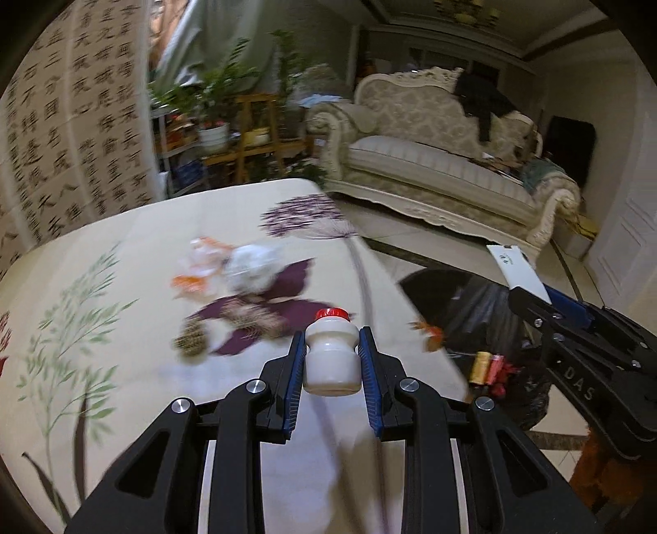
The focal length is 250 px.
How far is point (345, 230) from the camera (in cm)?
30.1
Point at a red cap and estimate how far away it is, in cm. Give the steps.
Position in the image: (332, 314)
Edges: (316, 314), (348, 314)
Size in the image = 348 − 316 = 32 px
Actual size ≈ 1.5 cm
Distance from the camera = focal length × actual size ÷ size in the image = 250 × 1.5 ÷ 32 = 11.7 cm
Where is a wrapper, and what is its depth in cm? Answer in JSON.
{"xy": [515, 271], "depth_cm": 15.6}
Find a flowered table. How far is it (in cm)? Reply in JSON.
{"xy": [124, 254], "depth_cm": 24.5}
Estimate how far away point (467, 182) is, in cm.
123.4
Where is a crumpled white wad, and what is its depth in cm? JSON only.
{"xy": [252, 264], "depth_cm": 19.7}
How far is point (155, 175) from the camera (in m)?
0.807
